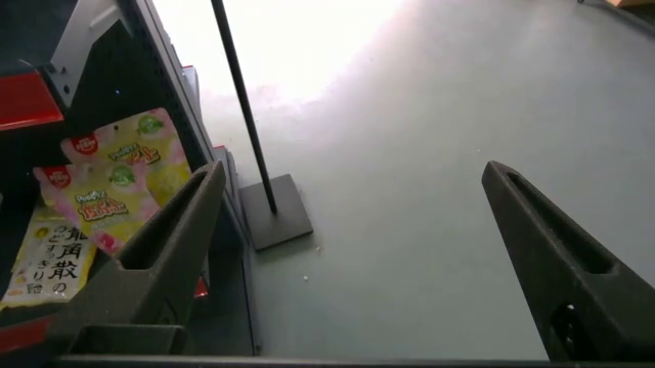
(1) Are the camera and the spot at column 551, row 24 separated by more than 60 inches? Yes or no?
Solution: yes
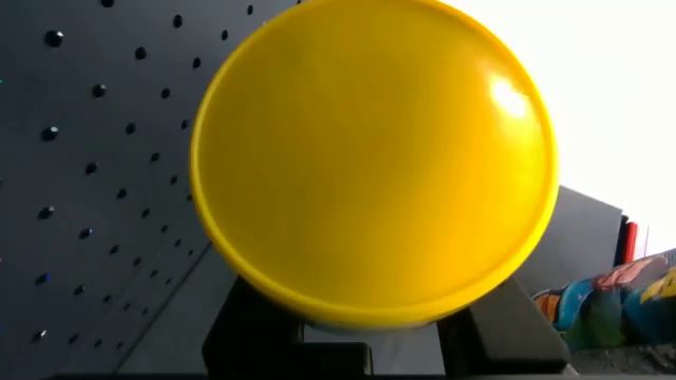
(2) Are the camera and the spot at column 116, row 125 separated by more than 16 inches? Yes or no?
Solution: no
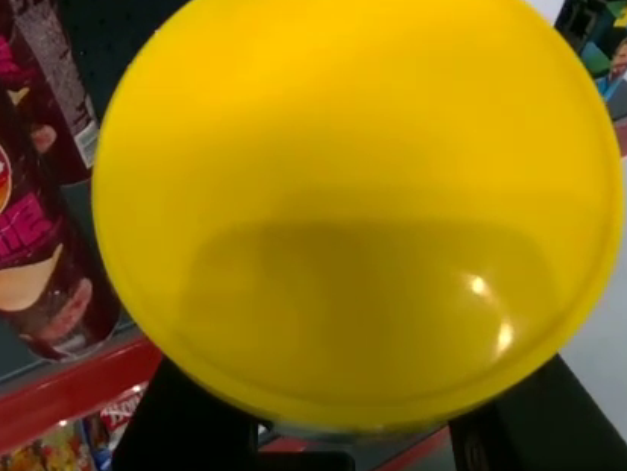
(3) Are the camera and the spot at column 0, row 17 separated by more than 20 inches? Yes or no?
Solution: no
